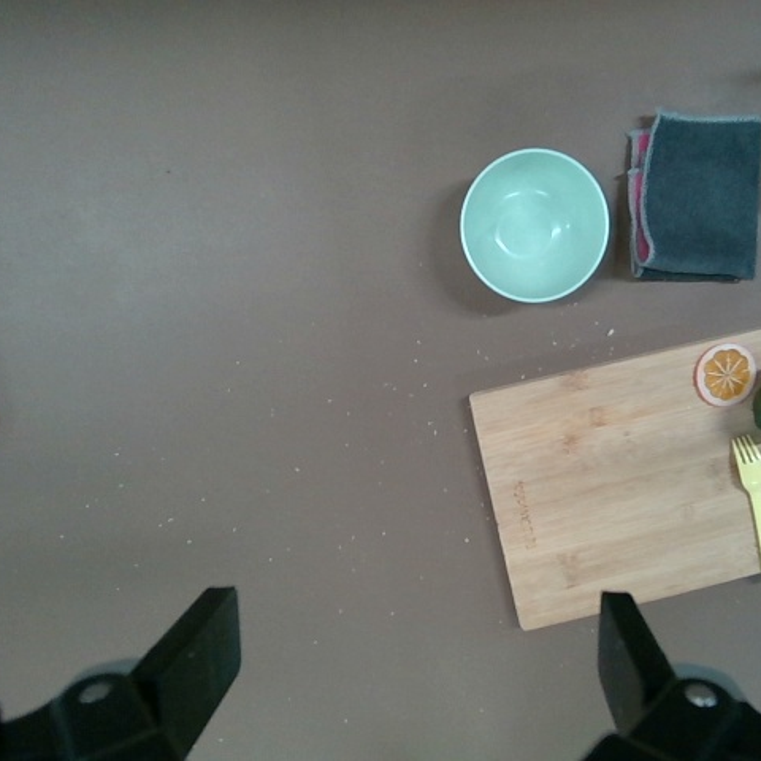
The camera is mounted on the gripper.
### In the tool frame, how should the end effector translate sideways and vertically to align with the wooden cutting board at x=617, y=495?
15.7 cm right, 9.2 cm down

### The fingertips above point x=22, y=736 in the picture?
yes

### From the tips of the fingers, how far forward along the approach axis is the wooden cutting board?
about 40.0 cm

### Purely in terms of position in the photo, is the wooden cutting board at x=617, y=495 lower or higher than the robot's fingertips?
higher

